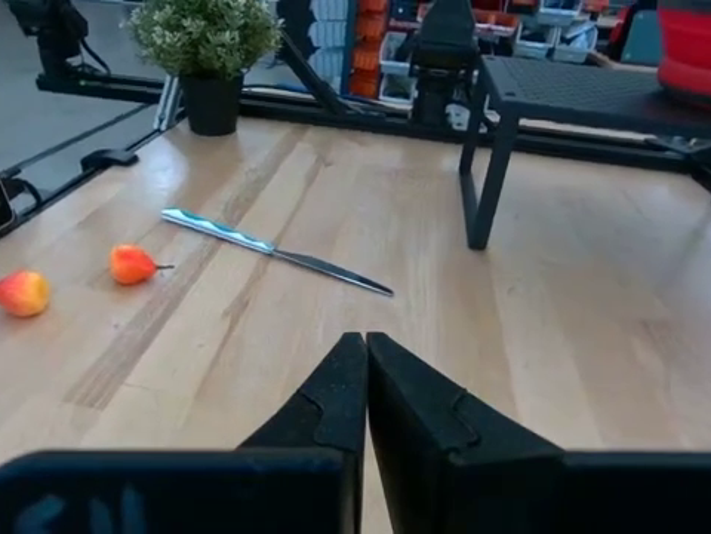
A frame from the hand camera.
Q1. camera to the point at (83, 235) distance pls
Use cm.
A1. Around 40.3cm.

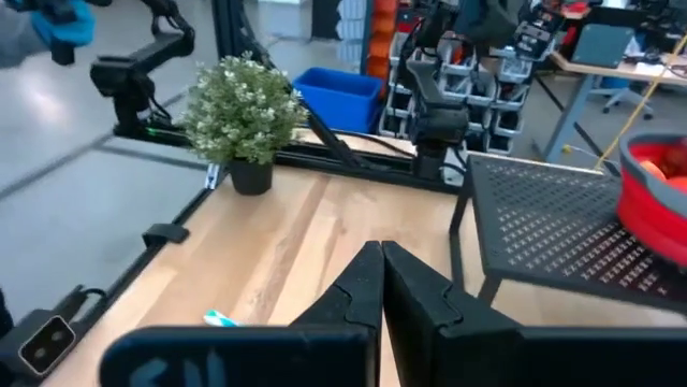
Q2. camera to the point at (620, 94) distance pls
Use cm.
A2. Around 361.5cm.

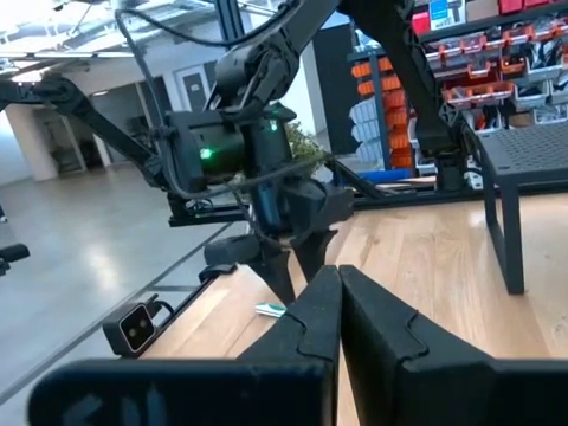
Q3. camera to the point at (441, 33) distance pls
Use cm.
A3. Around 205.5cm.

